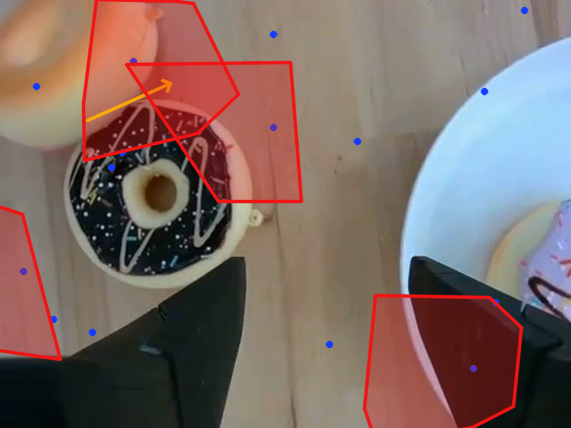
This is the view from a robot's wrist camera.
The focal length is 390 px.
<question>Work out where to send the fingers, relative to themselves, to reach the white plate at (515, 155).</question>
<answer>3.4 inches to the right, 0.7 inches up, 3.0 inches forward</answer>
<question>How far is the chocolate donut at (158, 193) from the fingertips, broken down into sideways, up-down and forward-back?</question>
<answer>2.9 inches to the left, 0.1 inches up, 2.8 inches forward</answer>
